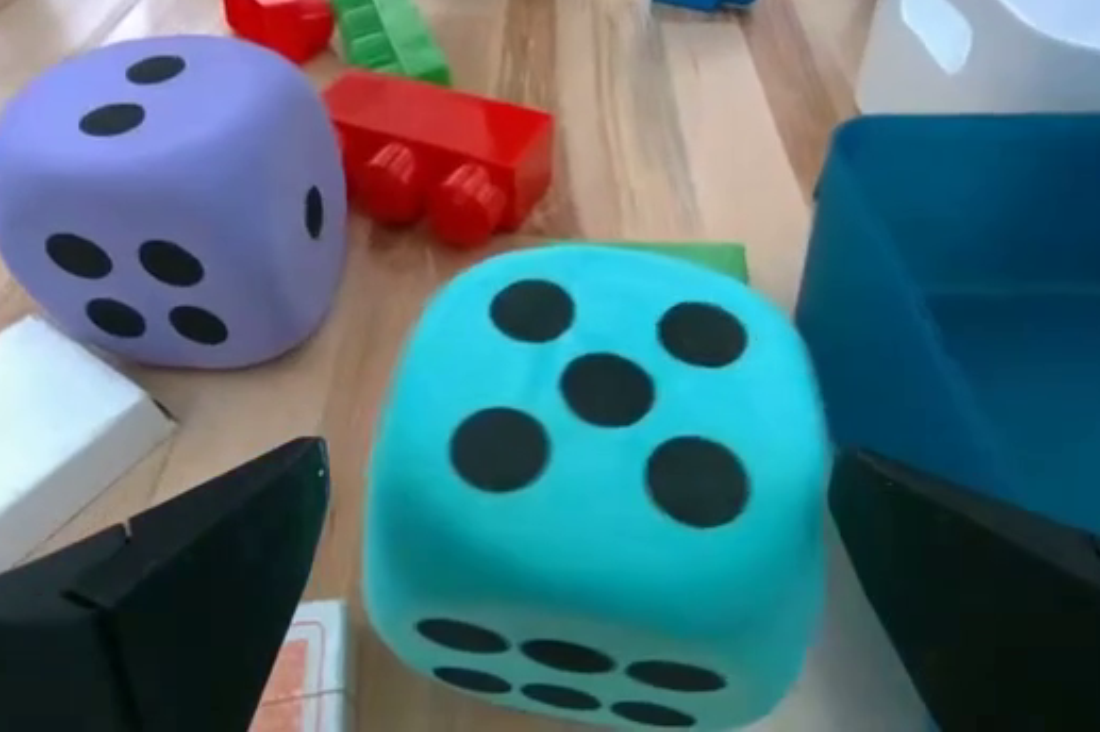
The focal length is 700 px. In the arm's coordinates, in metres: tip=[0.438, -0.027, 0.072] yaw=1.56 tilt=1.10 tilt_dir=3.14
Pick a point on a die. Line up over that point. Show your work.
Die: at (594, 467)
Where the gripper would land: (586, 490)
Offset right in the image ≈ 0.001 m
Offset up in the image ≈ 0.004 m
Image right, in the arm's axes = (cos(yaw), sin(yaw)) = (cos(1.56), sin(1.56)) = (0.011, 1.000)
Image up, in the arm's axes = (-sin(yaw), cos(yaw)) = (-1.000, 0.011)
Move = offset right × image right + offset up × image up = 0.001 × (0.011, 1.000) + 0.004 × (-1.000, 0.011) = (-0.004, 0.001) m
Target = tip + move = (0.438, -0.027) + (-0.004, 0.001) = (0.434, -0.026) m
Length of the move = √((-0.004)² + 0.001²) = 0.004 m
Lined up to begin with (within 0.02 m)? 0.004 < 0.02, so yes
